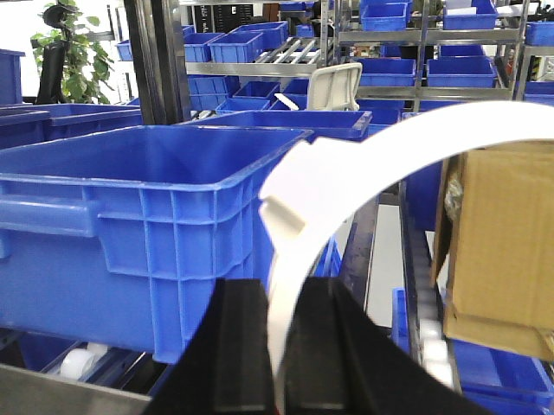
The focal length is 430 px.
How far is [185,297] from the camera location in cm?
36.2

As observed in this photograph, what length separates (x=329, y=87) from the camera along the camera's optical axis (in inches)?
94.83

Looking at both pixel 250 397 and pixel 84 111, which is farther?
pixel 84 111

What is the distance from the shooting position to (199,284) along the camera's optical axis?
35.8cm

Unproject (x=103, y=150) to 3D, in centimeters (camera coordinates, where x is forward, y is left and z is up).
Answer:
(66.1, 26.4, 6.6)

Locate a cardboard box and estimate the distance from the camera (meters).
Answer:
(498, 242), 0.384 meters

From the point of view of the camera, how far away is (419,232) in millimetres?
731

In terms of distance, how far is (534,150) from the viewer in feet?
1.193

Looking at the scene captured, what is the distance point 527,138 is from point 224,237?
10.90 inches

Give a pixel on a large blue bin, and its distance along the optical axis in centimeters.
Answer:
(129, 200), 34.4 centimeters

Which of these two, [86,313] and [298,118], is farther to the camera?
[298,118]

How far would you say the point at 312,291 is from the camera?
4.11 inches

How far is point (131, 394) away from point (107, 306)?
0.310 ft

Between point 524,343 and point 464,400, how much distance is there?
408mm

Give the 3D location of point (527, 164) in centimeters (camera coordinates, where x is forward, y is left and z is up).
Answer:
(36.5, -21.7, 2.4)

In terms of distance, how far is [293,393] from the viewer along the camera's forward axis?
0.076 meters

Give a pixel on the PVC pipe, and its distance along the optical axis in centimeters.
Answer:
[299,194], 10.9 centimeters

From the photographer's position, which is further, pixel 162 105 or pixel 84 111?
pixel 84 111

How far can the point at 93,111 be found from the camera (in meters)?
1.257

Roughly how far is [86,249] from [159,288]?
75mm
